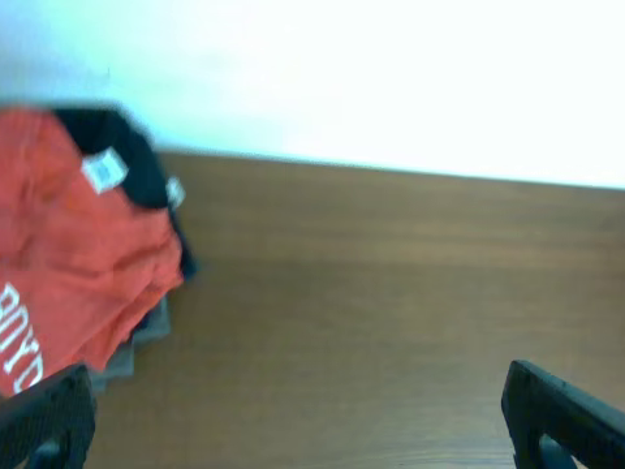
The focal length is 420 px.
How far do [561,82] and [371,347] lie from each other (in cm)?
38.0

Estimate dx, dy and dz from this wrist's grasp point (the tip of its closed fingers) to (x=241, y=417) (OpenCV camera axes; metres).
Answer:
(-0.076, 0.170, 0.371)

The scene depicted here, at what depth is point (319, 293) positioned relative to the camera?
54.2 cm

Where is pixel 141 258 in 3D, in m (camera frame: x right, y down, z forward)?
(-0.178, 0.025, 0.434)

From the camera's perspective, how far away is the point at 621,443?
63 mm

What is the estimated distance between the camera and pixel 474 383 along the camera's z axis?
0.544 metres

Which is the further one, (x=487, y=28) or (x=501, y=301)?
(x=501, y=301)

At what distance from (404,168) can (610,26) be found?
0.294 meters

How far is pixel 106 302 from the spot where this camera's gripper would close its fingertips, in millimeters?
378

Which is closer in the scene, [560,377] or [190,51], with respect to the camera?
[190,51]

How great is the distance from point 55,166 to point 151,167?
0.322 feet

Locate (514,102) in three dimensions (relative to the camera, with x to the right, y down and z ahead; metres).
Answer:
(0.244, -0.160, 0.515)

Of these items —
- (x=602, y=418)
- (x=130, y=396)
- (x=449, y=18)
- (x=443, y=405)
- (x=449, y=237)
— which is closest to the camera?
(x=602, y=418)

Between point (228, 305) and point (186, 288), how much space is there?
0.177 feet

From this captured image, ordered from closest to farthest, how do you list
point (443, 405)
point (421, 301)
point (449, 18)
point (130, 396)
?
point (449, 18), point (130, 396), point (443, 405), point (421, 301)

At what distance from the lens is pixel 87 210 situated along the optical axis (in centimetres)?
42.9

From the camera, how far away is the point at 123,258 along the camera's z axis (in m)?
0.430

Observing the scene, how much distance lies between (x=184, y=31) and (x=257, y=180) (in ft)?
0.743

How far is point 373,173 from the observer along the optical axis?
0.631 meters

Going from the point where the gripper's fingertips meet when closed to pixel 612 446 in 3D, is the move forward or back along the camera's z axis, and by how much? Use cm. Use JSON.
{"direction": "back", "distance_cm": 3.1}

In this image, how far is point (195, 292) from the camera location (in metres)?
0.507

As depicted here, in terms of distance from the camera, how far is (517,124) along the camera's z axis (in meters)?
0.558

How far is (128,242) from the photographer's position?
434 mm

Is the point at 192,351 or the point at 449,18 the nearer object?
the point at 449,18

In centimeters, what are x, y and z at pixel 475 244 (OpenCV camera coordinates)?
(23.9, 1.5, 62.6)

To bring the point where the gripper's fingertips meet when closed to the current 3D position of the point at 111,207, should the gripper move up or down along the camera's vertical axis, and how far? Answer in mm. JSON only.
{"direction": "up", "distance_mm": 62}

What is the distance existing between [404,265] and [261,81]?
0.304m
